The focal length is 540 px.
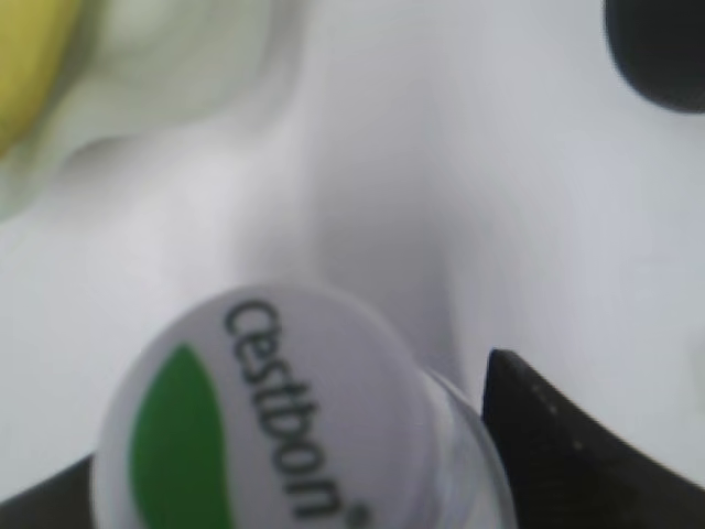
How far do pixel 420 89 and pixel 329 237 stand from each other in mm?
63

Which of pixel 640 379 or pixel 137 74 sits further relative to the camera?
pixel 640 379

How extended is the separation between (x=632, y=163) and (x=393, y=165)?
0.299ft

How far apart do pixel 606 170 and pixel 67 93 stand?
0.187 metres

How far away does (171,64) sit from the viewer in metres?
0.185

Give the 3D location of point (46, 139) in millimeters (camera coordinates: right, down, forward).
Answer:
(-90, -31, 161)

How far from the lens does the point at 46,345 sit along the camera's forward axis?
201 millimetres

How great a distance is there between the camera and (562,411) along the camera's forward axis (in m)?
0.091

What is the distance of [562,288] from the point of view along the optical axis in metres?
0.214

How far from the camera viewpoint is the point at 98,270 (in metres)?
0.198

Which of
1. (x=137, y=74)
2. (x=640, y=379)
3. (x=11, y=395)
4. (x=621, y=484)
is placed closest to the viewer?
(x=621, y=484)

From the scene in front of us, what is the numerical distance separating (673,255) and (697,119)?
0.052 metres

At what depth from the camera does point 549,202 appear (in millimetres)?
207

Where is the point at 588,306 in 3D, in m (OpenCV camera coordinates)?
(0.094, 0.024, 0.216)

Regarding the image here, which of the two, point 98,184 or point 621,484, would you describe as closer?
point 621,484

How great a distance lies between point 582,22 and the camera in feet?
0.640

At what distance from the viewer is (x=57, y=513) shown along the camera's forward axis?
0.063 m

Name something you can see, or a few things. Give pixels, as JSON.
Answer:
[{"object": "white cap", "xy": [259, 413]}]
